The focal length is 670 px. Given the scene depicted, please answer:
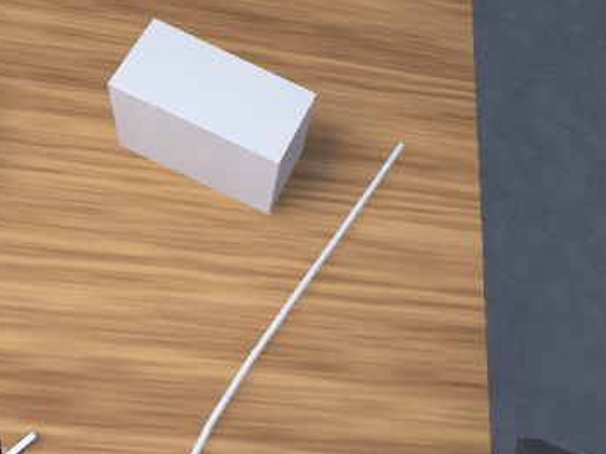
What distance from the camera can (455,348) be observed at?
35.9 cm

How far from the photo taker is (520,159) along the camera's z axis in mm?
1383

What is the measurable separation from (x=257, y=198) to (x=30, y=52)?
16.1 centimetres

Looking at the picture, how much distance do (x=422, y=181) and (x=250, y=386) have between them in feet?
0.531

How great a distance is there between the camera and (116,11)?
425mm

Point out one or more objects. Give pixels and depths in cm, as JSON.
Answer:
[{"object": "block", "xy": [210, 114], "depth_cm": 33.6}]

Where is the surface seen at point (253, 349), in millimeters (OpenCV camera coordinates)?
(-25, 63, 340)

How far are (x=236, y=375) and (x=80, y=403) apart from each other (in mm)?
76

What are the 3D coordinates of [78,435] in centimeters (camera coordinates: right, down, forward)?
(-10.7, 10.0, 31.2)

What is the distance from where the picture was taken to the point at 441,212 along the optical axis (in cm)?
39.6

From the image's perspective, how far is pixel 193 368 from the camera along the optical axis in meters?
0.334

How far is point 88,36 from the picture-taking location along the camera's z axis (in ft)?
1.356

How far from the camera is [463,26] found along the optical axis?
46.2cm

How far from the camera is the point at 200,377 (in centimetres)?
33.3
